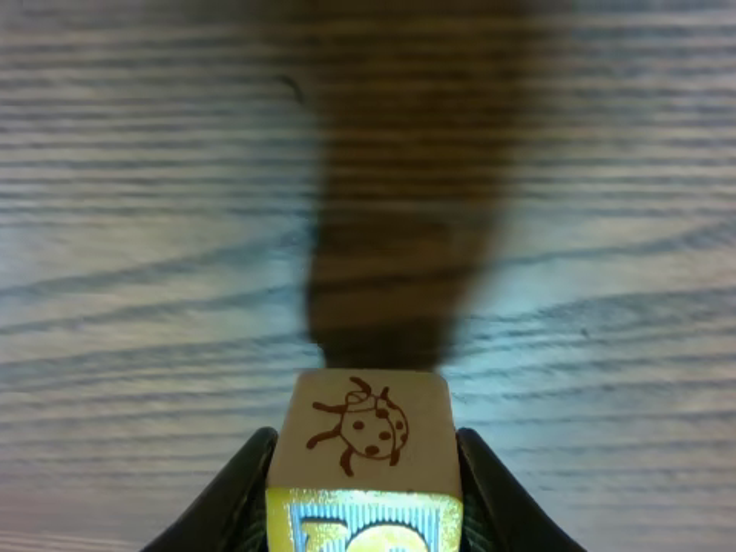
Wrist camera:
Operator: How far does the camera sit from the small wooden block at <367, 427>?
Robot: Approximately 86 millimeters
Operator: Given the surface at <105, 335> and the surface at <367, 417>, return the one closer to the camera.
Robot: The surface at <367, 417>
Operator: Can you estimate how far the surface at <258, 394> is from the small wooden block at <367, 427>?
Robot: Approximately 44 millimeters
Operator: So how far away from us is the surface at <146, 373> in this picture?
Robot: Approximately 121 millimeters
Operator: Which has the larger depth value, the surface at <59, 364> or the surface at <207, 144>?
Robot: The surface at <59, 364>
Operator: What is the true 3D distance from the surface at <146, 373> to the surface at <59, 364>?
Robot: Approximately 23 millimeters
Operator: Estimate depth: the surface at <410, 305>.
Robot: Approximately 102 millimeters
